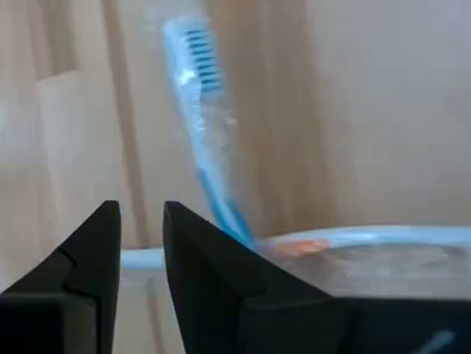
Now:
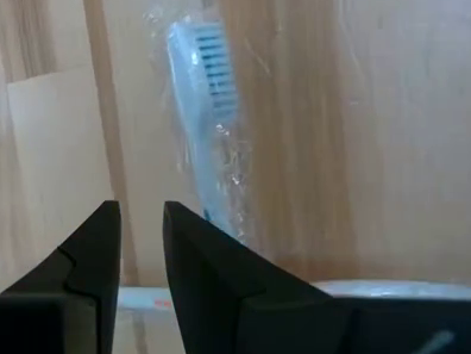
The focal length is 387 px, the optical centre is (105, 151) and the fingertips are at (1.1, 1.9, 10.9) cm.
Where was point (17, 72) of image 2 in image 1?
[45, 69]
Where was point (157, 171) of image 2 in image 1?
[169, 166]
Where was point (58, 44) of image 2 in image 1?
[80, 42]
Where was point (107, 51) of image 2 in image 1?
[120, 48]
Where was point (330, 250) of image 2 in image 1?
[312, 208]
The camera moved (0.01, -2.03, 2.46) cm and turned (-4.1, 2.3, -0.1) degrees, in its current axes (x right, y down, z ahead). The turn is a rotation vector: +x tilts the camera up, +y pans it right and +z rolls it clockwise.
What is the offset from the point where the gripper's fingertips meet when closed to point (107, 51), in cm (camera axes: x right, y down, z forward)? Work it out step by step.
Match in image 1: (120, 48)
Lens distortion: small
Corrected for the turn = (120, 48) rotated by (4.1, -2.3, 0.1) degrees = (105, 18)
Parallax in y = 18 - 51 = -33 px
Pixels from centre = 18 - 151 = -133 px
Depth = (focal length · move down - pixels from centre · move ahead) / parallax = (387 · (-2.03) - (-133) · 2.46) / (-33) = (-785.61 - (-327.18)) / (-33) = -458.43 / (-33) = 13.9 cm
Right of the camera = (x - centre x) · depth / focal length = (107 - 105) · 13.9 / 387 = 0.1 cm
Down from the camera = (y - centre y) · depth / focal length = (51 - 151) · 13.9 / 387 = -3.6 cm
Offset = (right, down, depth) - fingertips = (0.1, -3.6, 13.9) - (1.1, 1.9, 10.9) = (-1.0, -5.5, 3.0) cm
If I closed now, would that point be between the fingertips? no
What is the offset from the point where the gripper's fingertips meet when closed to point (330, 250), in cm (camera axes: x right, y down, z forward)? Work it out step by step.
Match in image 1: (312, 208)
Lens distortion: small
Corrected for the turn = (312, 208) rotated by (4.1, -2.3, 0.1) degrees = (291, 179)
Parallax in y = 179 - 250 = -71 px
Pixels from centre = 179 - 151 = 28 px
Depth = (focal length · move down - pixels from centre · move ahead) / parallax = (387 · (-2.03) - 28 · 2.46) / (-71) = (-785.61 - 68.88) / (-71) = -854.49 / (-71) = 12.0 cm
Right of the camera = (x - centre x) · depth / focal length = (330 - 105) · 12.0 / 387 = 7.0 cm
Down from the camera = (y - centre y) · depth / focal length = (250 - 151) · 12.0 / 387 = 3.1 cm
Offset = (right, down, depth) - fingertips = (7.0, 3.1, 12.0) - (1.1, 1.9, 10.9) = (5.9, 1.2, 1.1) cm
If I closed now, would that point be between the fingertips? no
